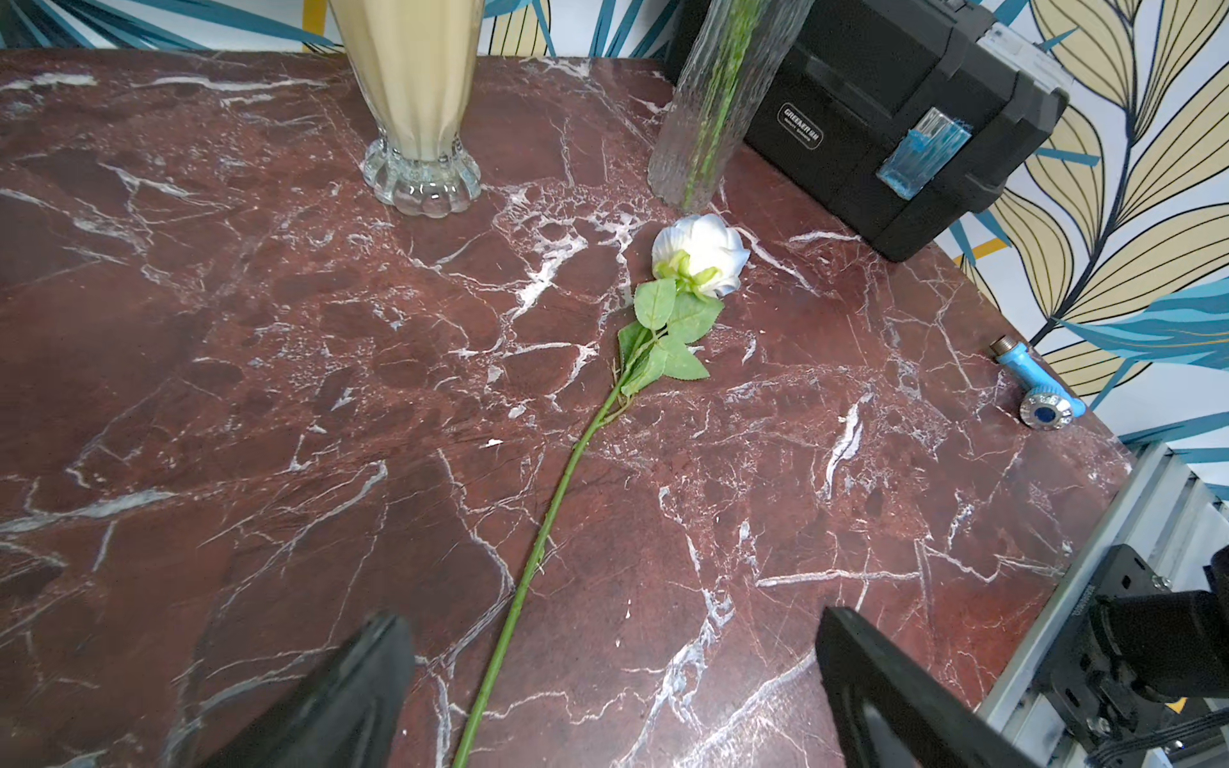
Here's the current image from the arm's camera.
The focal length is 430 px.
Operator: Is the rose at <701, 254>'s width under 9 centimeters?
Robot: Yes.
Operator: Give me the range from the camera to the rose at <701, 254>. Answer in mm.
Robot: Depth: 348 millimeters.
